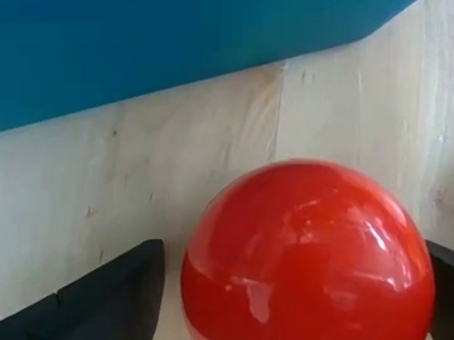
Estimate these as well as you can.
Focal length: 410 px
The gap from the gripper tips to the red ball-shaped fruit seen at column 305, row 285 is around 3.5 cm.
